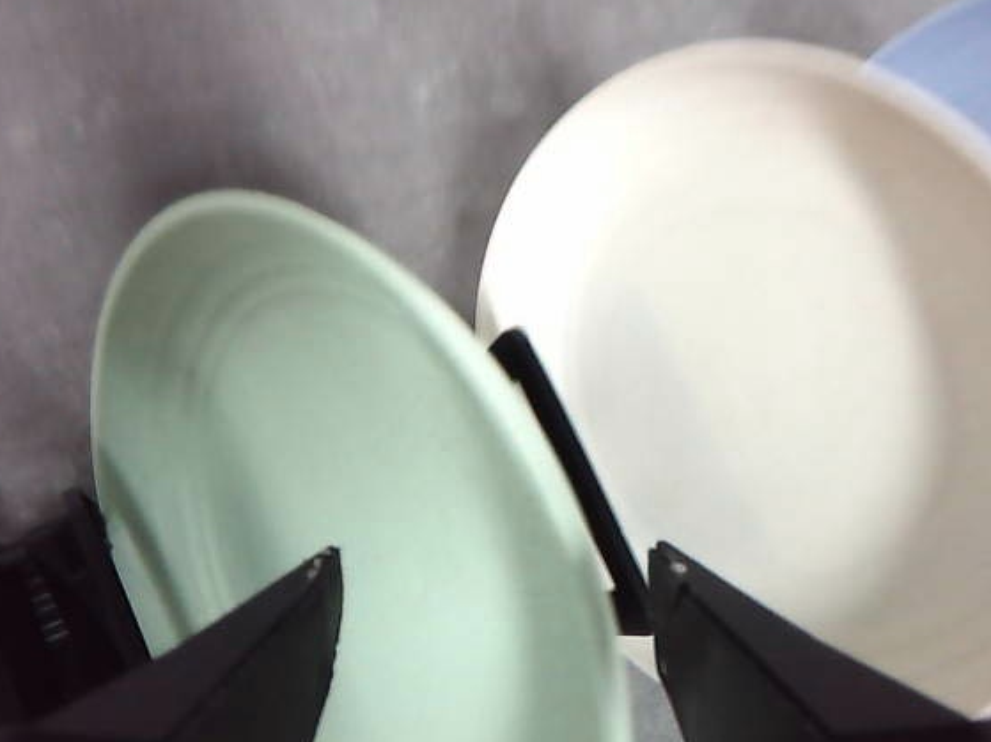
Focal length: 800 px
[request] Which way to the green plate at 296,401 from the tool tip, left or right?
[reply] Left.
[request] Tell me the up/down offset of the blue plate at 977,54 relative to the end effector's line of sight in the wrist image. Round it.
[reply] Up by 0.09 meters.
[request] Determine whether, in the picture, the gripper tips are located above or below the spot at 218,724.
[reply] Above.
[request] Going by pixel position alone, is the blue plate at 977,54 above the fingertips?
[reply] Yes.
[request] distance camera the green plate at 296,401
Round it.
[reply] 0.21 meters.
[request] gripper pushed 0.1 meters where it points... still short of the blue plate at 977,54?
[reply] Yes.
